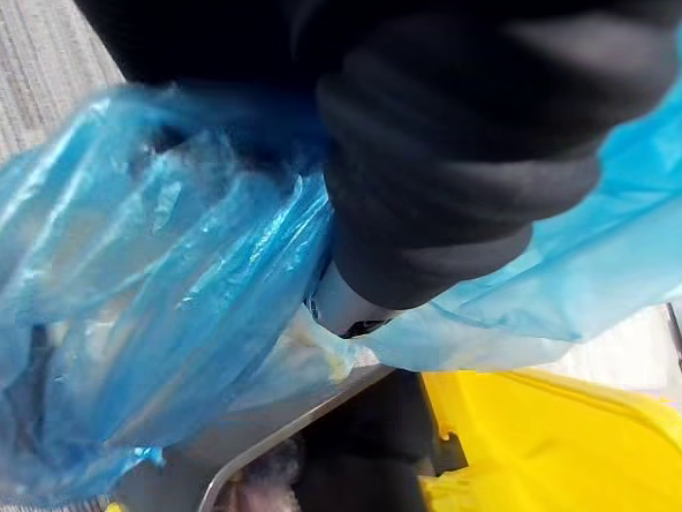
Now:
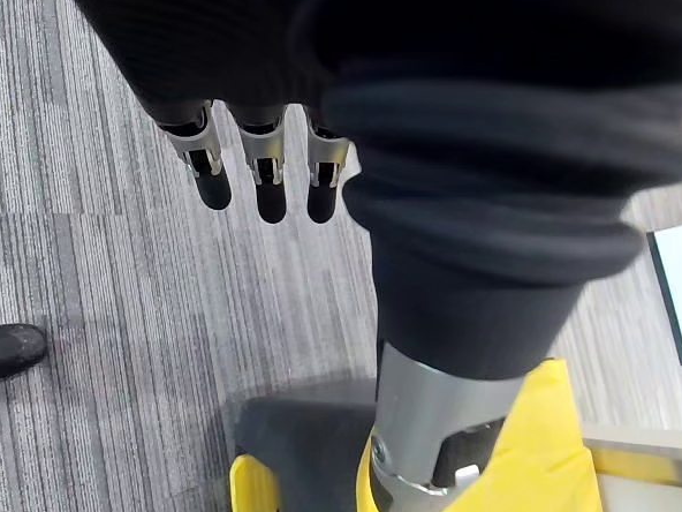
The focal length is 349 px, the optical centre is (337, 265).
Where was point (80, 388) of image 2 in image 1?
out of view
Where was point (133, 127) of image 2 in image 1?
out of view
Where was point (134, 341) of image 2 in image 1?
out of view
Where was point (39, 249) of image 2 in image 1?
out of view
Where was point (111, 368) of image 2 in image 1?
out of view
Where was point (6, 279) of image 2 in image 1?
out of view
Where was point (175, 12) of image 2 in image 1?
on the gripper
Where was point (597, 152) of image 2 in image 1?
on the gripper
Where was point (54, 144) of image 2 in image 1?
out of view
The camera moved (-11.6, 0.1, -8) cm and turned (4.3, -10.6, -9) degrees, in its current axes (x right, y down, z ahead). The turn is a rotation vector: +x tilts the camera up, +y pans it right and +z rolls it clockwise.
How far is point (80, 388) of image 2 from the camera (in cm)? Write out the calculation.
In image 1: out of view, so can't triangulate
Depth by eye ≈ 50.6 cm
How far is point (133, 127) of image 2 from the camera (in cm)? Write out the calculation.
In image 1: out of view, so can't triangulate
Depth by eye ≈ 60.2 cm
